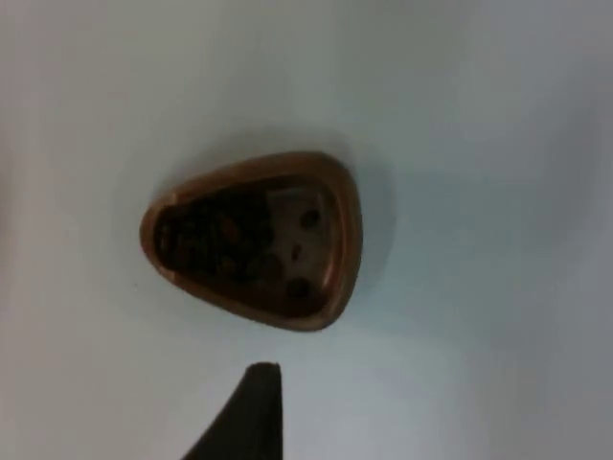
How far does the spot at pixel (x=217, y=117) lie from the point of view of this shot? Roughly 26.4 centimetres from the viewpoint.
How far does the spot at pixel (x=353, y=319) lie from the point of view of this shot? Roughly 27.2 centimetres from the viewpoint.
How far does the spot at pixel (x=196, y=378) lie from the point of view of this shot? Roughly 27.9 centimetres from the viewpoint.
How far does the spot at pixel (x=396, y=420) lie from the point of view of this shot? Roughly 27.6 centimetres from the viewpoint.
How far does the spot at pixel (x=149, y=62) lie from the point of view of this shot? Roughly 26.3 centimetres from the viewpoint.
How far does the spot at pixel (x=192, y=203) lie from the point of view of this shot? Roughly 25.3 centimetres from the viewpoint.
